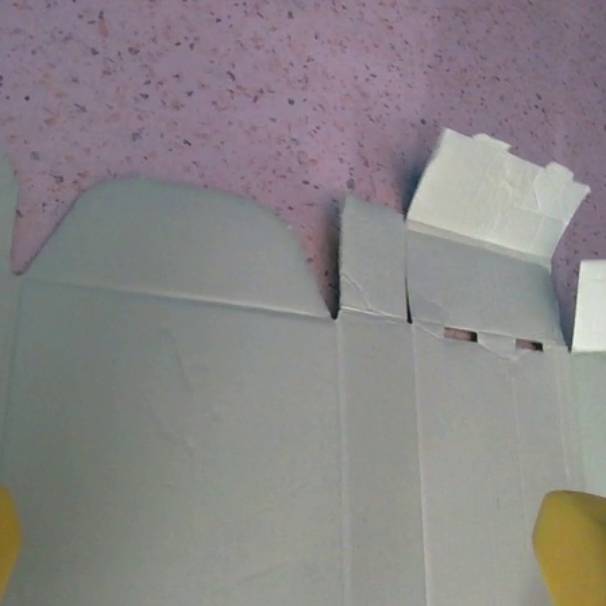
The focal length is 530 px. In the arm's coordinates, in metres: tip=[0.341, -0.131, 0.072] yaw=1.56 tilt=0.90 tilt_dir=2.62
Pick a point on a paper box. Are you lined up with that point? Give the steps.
Paper box: at (238, 466)
Where the gripper would land if lowered straight down: (154, 500)
Offset right in the image: about 0.026 m
Offset up in the image: about 0.010 m
Image right, in the arm's axes = (cos(yaw), sin(yaw)) = (cos(1.56), sin(1.56)) = (0.011, 1.000)
Image up, in the arm's axes = (-sin(yaw), cos(yaw)) = (-1.000, 0.011)
Move = offset right * image right + offset up * image up = 0.026 * (0.011, 1.000) + 0.010 * (-1.000, 0.011) = (-0.010, 0.026) m
New position = tip + move = (0.341, -0.131) + (-0.010, 0.026) = (0.331, -0.105) m
Length of the move = sqrt((-0.010)^2 + 0.026^2) = 0.028 m
Lined up (within 0.02 m)? 0.028 >= 0.02, so no
